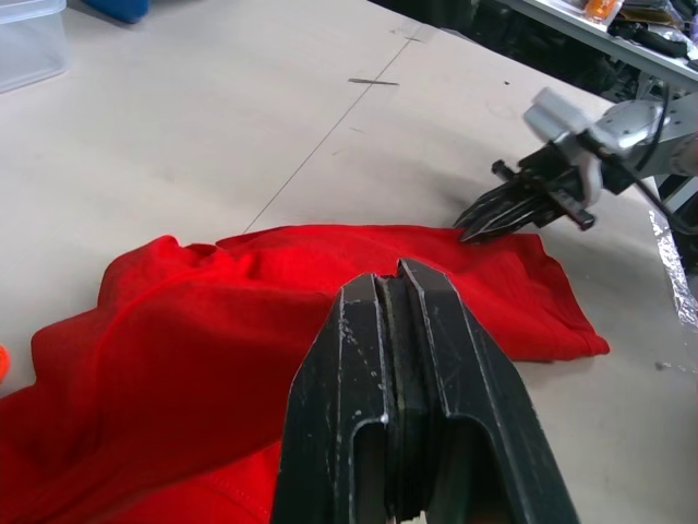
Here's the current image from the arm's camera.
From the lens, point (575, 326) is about 32 centimeters away.
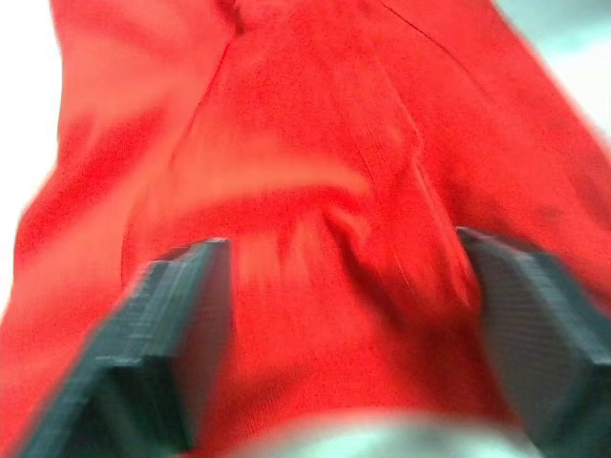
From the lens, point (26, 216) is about 12 centimeters away.
